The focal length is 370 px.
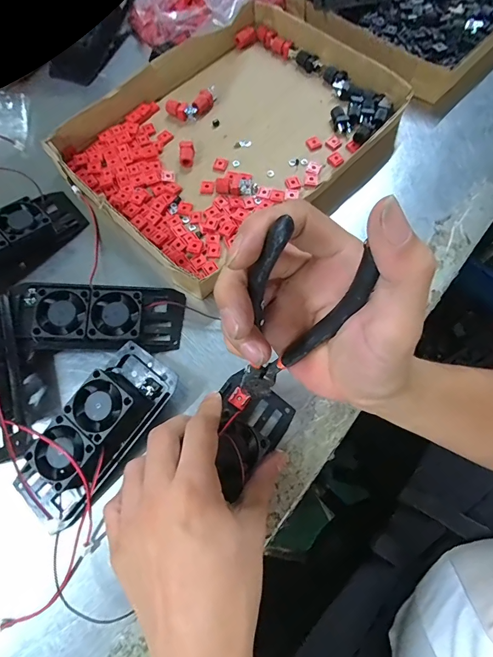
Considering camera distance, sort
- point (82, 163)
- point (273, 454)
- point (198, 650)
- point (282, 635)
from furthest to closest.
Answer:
point (282, 635) > point (82, 163) > point (273, 454) > point (198, 650)

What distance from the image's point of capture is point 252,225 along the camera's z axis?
0.152m

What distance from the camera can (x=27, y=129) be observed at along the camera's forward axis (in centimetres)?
40.6

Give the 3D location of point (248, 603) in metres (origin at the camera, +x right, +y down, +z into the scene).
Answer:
(0.001, 0.139, 0.185)

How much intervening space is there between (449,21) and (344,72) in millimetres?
156

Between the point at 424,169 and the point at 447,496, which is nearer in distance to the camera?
the point at 424,169

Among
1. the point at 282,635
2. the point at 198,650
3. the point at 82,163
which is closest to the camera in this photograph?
the point at 198,650

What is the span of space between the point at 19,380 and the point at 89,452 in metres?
0.107

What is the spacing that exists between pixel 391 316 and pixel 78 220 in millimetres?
325

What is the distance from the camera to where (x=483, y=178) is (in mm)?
373

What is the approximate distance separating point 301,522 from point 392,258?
2.595 feet

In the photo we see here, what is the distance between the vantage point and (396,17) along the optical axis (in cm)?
44.3

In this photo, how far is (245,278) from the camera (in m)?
0.169

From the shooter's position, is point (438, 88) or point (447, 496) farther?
point (447, 496)

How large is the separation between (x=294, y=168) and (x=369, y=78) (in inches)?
5.43

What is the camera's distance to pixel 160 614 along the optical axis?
182 mm

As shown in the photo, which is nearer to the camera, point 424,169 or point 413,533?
point 424,169

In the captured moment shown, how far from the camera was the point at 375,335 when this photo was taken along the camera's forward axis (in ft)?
0.531

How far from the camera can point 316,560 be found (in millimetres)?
482

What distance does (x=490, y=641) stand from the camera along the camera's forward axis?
273 mm

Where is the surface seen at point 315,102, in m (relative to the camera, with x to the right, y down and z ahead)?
(0.077, -0.252, 0.410)

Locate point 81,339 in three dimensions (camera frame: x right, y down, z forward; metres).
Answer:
(-0.130, 0.009, 0.291)

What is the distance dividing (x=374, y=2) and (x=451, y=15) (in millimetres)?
94
